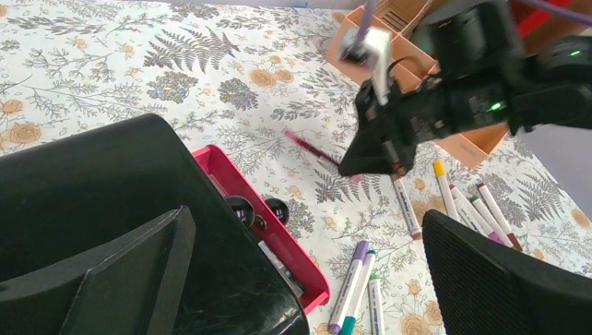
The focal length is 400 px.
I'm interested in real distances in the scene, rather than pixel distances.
Please determine how far apart the point at (477,134) and the point at (117,233) are. Roughly is fine.
Answer: 64 cm
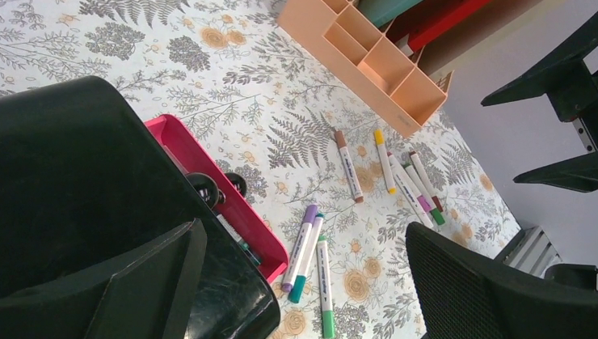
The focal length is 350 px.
Please determine how far apart the point at (583,84) and the point at (553,241) are. Roughly is fine.
Answer: 60 cm
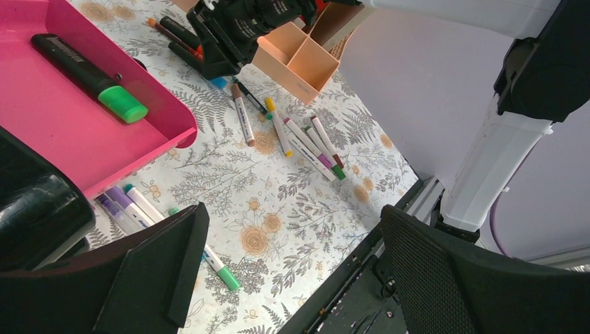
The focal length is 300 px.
Please determine how far apart the point at (306,321) and the point at (105,102) are. Roughly is fine.
Answer: 35 cm
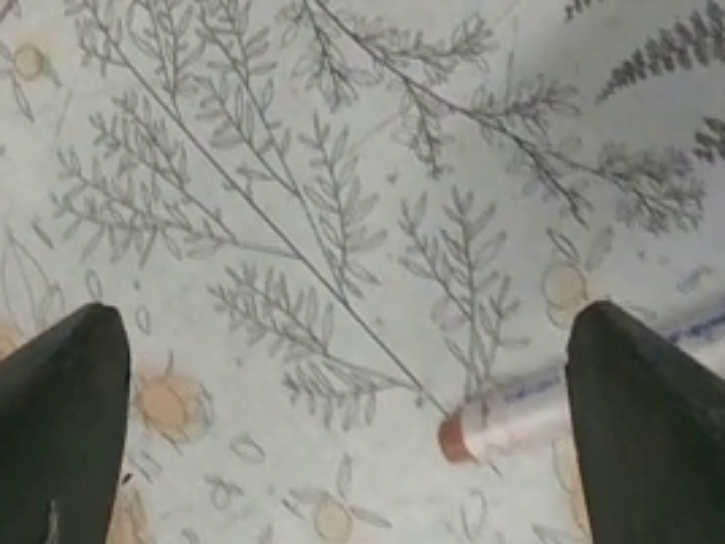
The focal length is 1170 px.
Please determine how far apart the point at (645,288) and the point at (493,39) are. Roughly is fine.
Answer: 6 cm
